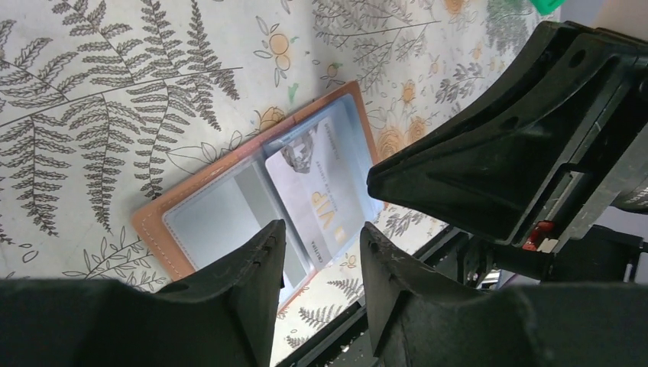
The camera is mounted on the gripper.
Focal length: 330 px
Looking at the point at (328, 19) and the point at (198, 68), what sits nearer the lens is the point at (198, 68).
Relative to the point at (64, 27), the point at (341, 308) is further back by 0.136 meters.
The distance between the camera and the point at (98, 237) comes out to 0.137 meters.
The photo places the point at (32, 53) at a depth of 0.115 meters.
The vector from the point at (328, 19) to the point at (64, 27) has a length of 0.138 meters.
The real-world distance between the point at (341, 308) and the point at (32, 53) is approximately 0.231 meters.
From the lens, the point at (328, 240) is about 0.220 meters away.
